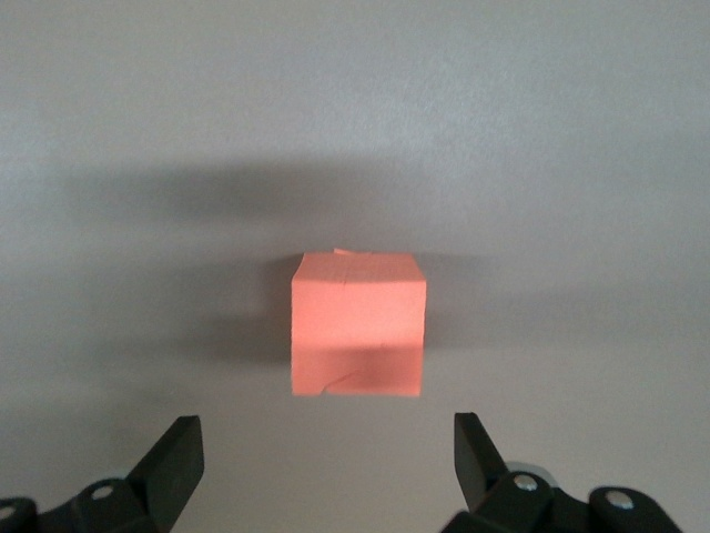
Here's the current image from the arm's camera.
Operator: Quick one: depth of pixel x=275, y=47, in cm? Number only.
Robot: 22.6
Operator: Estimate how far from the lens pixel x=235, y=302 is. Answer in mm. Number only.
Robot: 259
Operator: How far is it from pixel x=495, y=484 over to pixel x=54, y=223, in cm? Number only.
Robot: 26.4
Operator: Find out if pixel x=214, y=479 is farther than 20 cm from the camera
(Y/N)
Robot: Y
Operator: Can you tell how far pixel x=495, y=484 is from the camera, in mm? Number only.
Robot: 110
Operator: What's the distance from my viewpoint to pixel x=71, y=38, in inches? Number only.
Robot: 8.8
